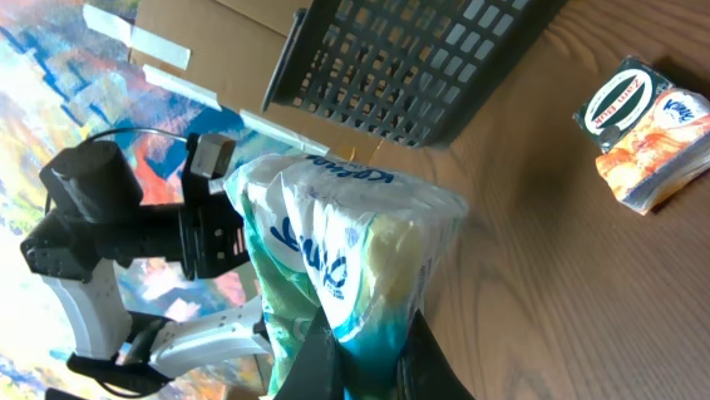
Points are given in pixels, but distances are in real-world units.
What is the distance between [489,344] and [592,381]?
108 mm

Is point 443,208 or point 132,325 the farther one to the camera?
point 132,325

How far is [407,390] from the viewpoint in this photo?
2.42 inches

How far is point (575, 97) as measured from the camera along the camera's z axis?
394 mm

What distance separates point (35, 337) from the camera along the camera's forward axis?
139.1cm

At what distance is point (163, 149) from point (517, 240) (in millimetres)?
922

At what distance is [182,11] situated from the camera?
2.724ft

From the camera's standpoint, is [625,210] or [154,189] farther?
[154,189]

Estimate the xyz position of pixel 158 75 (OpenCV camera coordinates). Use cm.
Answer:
(-44.3, -28.1, 90.8)

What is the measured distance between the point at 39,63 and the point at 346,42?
0.809m

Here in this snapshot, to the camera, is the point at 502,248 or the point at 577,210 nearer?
the point at 577,210

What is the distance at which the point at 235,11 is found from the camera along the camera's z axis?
83.2 centimetres

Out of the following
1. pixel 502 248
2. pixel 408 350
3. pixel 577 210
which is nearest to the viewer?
pixel 408 350

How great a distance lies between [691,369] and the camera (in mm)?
223

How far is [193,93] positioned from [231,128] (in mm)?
115

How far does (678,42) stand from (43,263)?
61.7cm

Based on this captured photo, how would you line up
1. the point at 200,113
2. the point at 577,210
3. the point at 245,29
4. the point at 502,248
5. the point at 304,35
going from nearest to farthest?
the point at 577,210 → the point at 502,248 → the point at 304,35 → the point at 245,29 → the point at 200,113

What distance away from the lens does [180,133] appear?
993mm

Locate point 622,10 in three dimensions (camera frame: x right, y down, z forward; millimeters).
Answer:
(257, -182, 380)

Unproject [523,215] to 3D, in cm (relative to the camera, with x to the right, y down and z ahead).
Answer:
(16.5, 1.5, 39.7)

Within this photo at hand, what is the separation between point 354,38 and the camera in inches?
19.54

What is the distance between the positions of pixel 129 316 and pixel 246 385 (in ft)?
3.598

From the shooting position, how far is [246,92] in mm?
926
